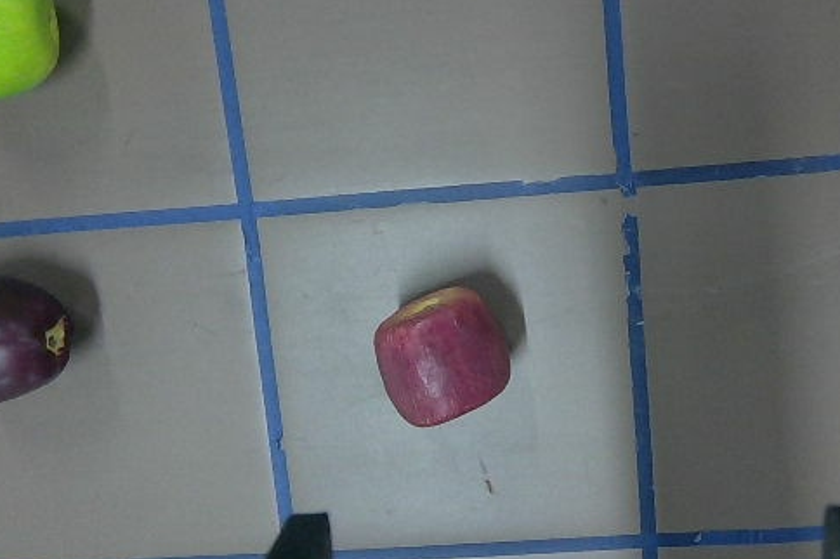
[request] In the camera view, which horizontal direction from the gripper is the lime green apple at 2,4 in?
[reply] left
[request] Considering only the vertical axis of the image, is the lime green apple at 2,4 down or up from the dark maroon apple at 9,328?
[reply] up
[request] Is rightward gripper motion going to take it toward the dark maroon apple at 9,328?
[reply] Nope
[request] Say the robot moves its gripper 0.66 m forward in the direction it's pointing. Would the fingertips end up short of where they'd be level with the lime green apple at 2,4?
[reply] Nope
